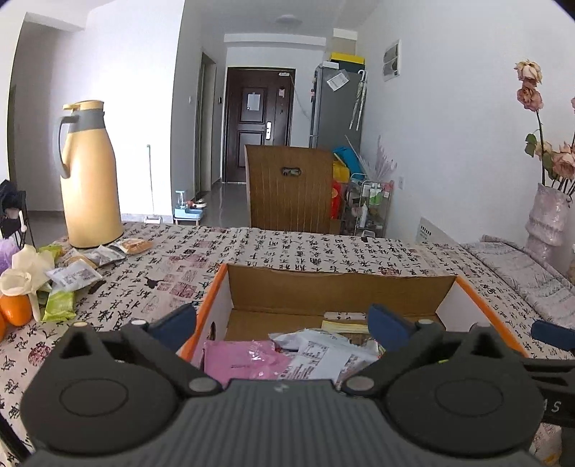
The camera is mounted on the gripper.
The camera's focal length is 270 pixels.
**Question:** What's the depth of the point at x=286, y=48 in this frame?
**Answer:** 3.74 m.

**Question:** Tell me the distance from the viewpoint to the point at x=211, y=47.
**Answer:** 2.99 m.

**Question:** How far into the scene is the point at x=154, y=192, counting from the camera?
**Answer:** 2.56 m.

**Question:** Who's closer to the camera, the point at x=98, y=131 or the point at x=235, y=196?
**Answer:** The point at x=98, y=131.

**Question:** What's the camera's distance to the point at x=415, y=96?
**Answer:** 1.47 m.

